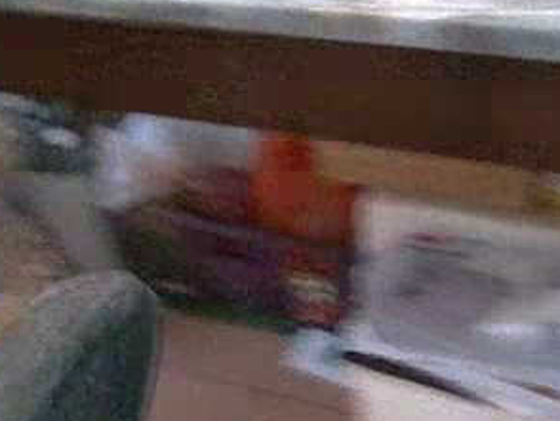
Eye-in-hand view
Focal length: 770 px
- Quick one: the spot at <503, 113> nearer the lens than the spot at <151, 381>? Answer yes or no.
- no
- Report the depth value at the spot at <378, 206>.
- 102.4 centimeters
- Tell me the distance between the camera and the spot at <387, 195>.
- 102.7 centimeters
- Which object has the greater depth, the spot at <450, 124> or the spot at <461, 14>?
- the spot at <450, 124>
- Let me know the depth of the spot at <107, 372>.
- 8.2 centimeters
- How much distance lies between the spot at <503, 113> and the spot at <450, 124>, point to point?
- 3.4 centimeters
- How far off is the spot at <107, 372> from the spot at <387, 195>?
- 95.9 centimeters
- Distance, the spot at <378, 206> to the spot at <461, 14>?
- 65.3 centimeters
